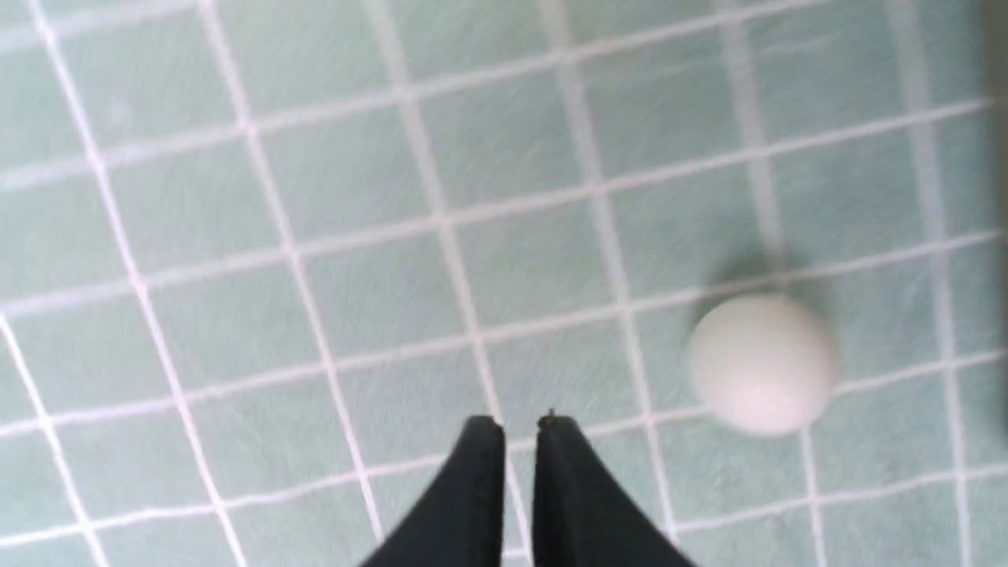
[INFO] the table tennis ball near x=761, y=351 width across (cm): 4.6
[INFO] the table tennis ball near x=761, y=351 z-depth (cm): 21.9
